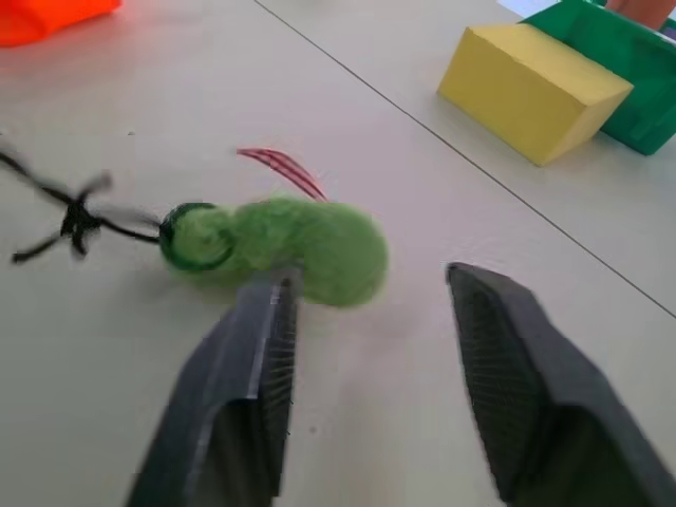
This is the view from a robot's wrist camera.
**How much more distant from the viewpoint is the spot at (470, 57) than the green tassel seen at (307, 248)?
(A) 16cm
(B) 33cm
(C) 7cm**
(A) 16cm

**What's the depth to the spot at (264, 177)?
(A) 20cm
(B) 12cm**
(A) 20cm

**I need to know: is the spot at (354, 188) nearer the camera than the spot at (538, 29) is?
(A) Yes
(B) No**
(A) Yes

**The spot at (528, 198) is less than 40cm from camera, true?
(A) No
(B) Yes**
(B) Yes

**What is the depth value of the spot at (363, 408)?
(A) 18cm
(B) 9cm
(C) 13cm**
(C) 13cm

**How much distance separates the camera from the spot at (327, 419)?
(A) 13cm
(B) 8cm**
(A) 13cm

